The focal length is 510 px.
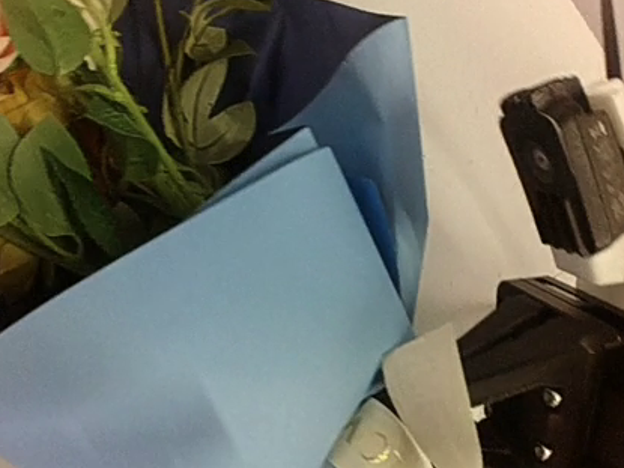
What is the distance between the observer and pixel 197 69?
0.219m

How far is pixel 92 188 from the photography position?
15.9 cm

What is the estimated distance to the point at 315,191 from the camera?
16.3 cm

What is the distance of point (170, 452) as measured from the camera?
0.418 feet

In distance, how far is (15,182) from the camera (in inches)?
5.36

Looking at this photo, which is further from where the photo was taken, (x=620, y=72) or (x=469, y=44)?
(x=620, y=72)

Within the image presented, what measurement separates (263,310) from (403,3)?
0.289m

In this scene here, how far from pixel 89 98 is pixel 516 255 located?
28.0cm

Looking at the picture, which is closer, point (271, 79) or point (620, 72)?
point (271, 79)

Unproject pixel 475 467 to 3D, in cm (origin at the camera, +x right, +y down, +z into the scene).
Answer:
(5.1, 7.1, 14.1)

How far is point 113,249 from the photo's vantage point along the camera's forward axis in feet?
0.509

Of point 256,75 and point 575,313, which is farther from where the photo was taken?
point 256,75

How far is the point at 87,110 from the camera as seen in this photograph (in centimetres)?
16.3

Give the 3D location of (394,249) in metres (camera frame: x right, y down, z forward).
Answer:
(0.032, 0.006, 0.194)

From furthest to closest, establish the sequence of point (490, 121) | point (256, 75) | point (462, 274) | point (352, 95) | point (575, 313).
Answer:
point (490, 121) → point (462, 274) → point (256, 75) → point (352, 95) → point (575, 313)

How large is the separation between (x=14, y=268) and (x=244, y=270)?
9.9 centimetres

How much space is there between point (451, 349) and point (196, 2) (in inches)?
8.44

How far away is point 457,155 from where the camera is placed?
0.326 metres

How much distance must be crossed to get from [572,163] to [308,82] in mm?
158

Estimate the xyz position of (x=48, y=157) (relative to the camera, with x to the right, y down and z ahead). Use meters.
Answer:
(-0.083, -0.025, 0.146)

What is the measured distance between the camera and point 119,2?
0.707 feet

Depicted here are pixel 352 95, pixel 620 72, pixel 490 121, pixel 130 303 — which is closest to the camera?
pixel 130 303

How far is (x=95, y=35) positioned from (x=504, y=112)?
142 millimetres
